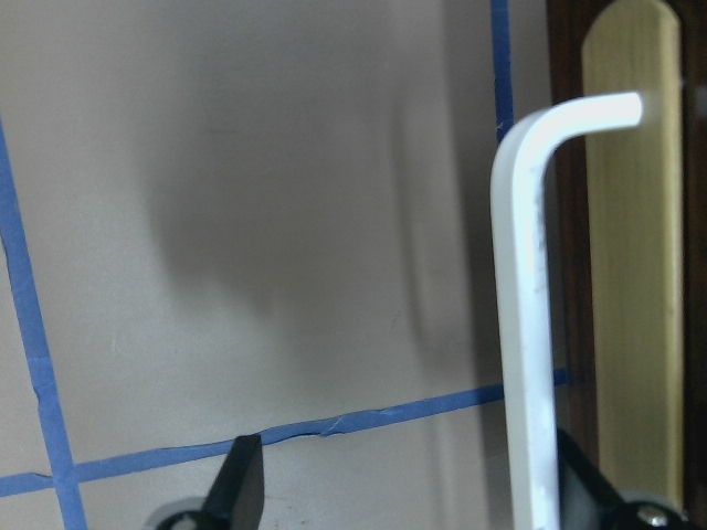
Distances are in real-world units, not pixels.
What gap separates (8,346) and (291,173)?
0.518 ft

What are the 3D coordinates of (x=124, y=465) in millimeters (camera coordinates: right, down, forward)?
(-124, 104, 267)

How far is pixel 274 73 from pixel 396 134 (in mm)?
67

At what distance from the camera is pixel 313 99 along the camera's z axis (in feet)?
0.83

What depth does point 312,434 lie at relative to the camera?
28.8 centimetres

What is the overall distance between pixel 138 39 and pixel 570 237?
208 millimetres

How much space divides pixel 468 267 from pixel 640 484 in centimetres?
13.6

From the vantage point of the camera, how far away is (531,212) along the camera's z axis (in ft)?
0.50

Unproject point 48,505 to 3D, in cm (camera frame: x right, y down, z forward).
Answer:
(-16.1, 12.4, 26.4)

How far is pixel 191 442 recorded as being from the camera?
274mm

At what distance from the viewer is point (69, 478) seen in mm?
263

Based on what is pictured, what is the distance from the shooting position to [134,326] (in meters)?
0.26

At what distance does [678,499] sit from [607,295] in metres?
0.07

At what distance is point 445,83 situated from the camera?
266 millimetres

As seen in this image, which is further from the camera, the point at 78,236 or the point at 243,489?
the point at 78,236

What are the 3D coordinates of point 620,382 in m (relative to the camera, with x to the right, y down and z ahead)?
(0.093, 0.043, 0.186)

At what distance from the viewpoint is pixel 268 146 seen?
0.25m

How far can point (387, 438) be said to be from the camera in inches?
11.77

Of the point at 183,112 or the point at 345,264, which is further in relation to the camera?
the point at 345,264

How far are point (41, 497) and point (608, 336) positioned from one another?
0.28 metres

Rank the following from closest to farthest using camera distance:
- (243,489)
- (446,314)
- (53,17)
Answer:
(243,489)
(53,17)
(446,314)

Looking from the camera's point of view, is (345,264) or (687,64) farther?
(345,264)

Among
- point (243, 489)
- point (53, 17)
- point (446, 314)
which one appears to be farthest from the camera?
point (446, 314)
